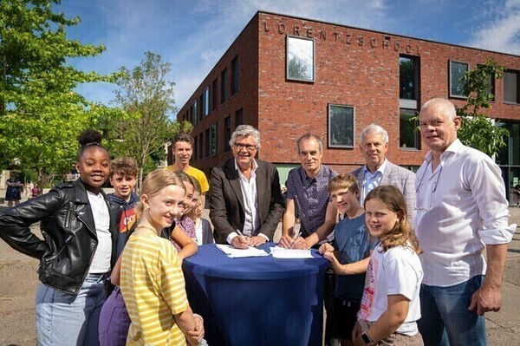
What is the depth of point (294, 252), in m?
2.75
